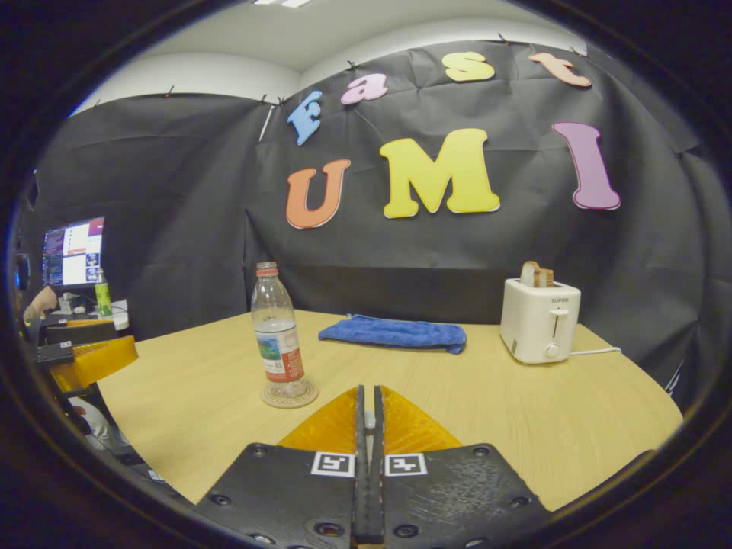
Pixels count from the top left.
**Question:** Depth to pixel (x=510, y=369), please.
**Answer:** Roughly 372 millimeters.

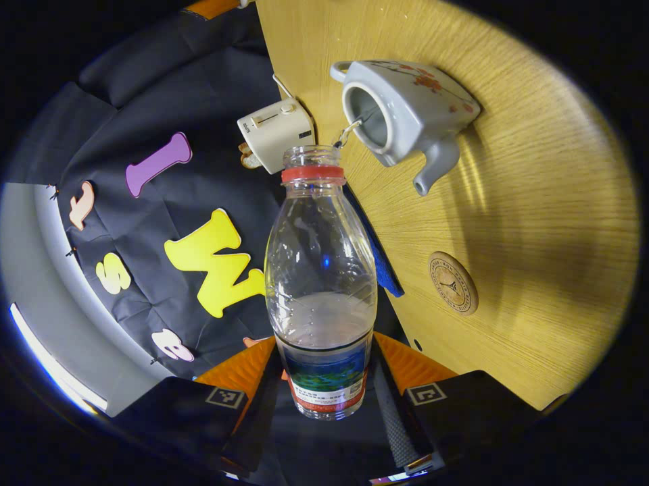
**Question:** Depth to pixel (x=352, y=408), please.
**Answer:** Roughly 105 millimeters.

